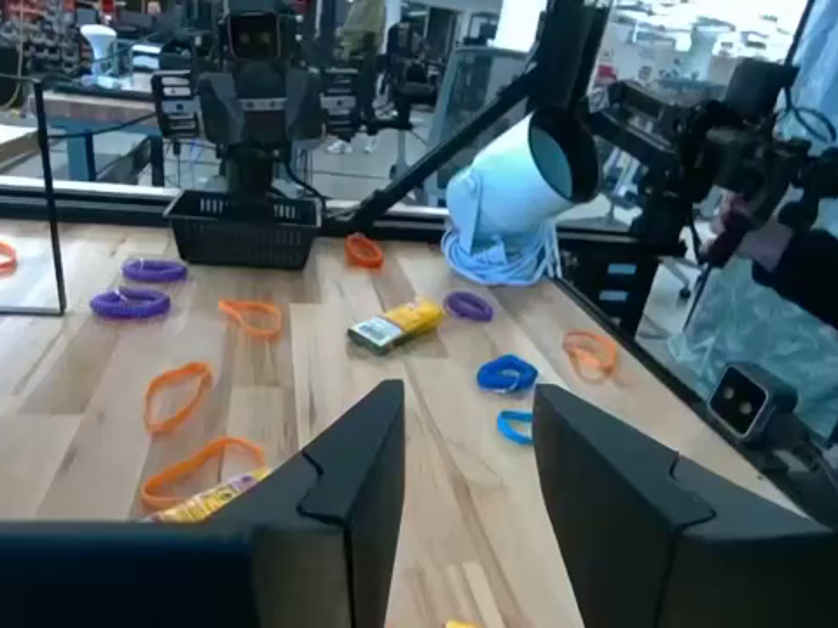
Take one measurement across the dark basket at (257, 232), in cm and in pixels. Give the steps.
Real size: about 14.2 cm
Edges: (172, 225), (315, 236)
Size in pixels = sqrt((315 - 172)^2 + (236 - 225)^2) = 143 px
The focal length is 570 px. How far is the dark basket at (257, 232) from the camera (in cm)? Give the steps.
Depth = focal length * real size / size in pixels = 570 * 14.2 / 143 = 56.6 cm
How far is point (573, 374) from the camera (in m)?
0.49
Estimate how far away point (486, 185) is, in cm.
61.8
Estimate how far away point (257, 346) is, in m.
0.46
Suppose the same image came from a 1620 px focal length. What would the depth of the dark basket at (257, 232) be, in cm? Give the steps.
Depth = focal length * real size / size in pixels = 1620 * 14.2 / 143 = 160.9 cm
